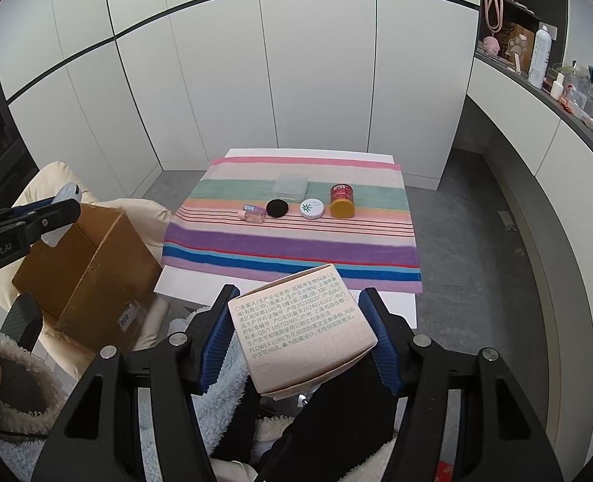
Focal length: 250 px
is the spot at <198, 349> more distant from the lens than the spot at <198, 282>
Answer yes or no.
No.

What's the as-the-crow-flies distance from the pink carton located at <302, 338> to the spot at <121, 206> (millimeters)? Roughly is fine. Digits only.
682

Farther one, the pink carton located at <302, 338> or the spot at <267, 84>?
spot at <267, 84>

